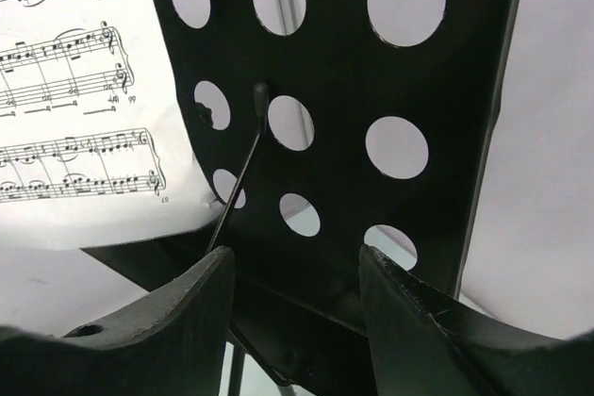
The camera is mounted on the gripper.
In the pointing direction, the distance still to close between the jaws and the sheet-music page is 7.5 centimeters.
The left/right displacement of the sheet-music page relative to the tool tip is 13.5 centimeters left.
